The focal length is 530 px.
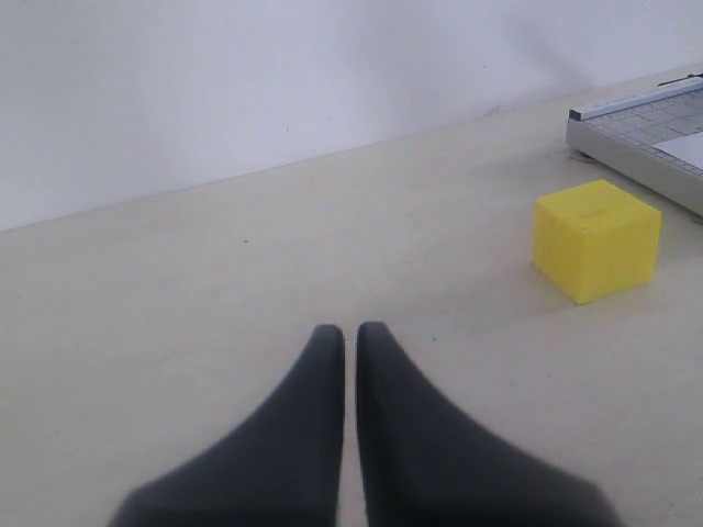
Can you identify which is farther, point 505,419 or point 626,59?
point 626,59

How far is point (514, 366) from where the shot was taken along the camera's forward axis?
0.349 m

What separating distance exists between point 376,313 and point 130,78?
1.279ft

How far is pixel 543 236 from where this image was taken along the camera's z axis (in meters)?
0.407

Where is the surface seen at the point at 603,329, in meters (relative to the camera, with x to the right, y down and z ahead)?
(0.178, 0.062, 0.366)

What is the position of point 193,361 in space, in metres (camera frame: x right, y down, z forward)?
(-0.111, 0.090, 0.393)

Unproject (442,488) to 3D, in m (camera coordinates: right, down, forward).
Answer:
(0.011, 0.028, 0.060)

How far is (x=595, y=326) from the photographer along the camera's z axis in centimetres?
37.0

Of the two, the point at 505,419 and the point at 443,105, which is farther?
the point at 443,105

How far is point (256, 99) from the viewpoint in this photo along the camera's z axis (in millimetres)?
631

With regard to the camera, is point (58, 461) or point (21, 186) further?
point (21, 186)

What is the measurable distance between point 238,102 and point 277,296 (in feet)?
0.944

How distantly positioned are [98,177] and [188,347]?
1.062 ft

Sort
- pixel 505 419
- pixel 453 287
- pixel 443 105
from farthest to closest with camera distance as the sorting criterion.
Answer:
pixel 443 105 → pixel 453 287 → pixel 505 419

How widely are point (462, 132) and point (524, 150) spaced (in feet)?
0.313

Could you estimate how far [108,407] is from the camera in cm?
36.7

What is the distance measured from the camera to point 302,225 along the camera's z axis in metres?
0.537

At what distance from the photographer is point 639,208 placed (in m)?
0.375

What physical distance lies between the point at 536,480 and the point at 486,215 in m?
0.463

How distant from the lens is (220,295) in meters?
0.456

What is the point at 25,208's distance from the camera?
2.069 feet

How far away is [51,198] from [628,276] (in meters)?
0.609

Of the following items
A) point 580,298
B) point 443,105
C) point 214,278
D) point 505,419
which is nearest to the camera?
point 505,419
